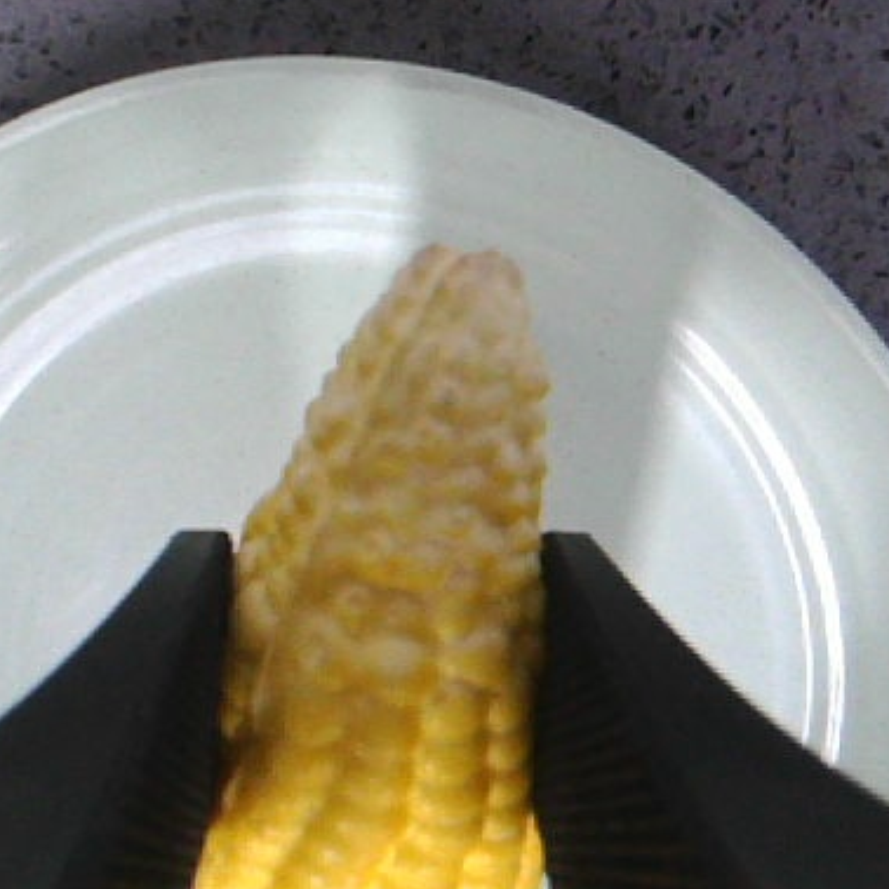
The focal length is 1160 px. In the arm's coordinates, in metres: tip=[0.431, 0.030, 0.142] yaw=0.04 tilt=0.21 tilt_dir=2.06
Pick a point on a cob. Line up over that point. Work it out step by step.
Cob: at (384, 622)
Where the gripper would land: (388, 618)
Error right in the image ~ 0.000 m
Error up in the image ~ 0.008 m
Image right, in the arm's axes = (cos(yaw), sin(yaw)) = (cos(0.04), sin(0.04)) = (0.999, 0.040)
Image up, in the arm's axes = (-sin(yaw), cos(yaw)) = (-0.040, 0.999)
Move = error right * image right + error up * image up = 0.000 * (0.999, 0.040) + 0.008 * (-0.040, 0.999) = (0.000, 0.008) m
Goal = tip + move = (0.431, 0.030) + (0.000, 0.008) = (0.431, 0.038) m
Distance to move = sqrt(0.000**2 + 0.008**2) = 0.008 m
Lined up already (within 0.02 m)? 0.008 < 0.02, so yes
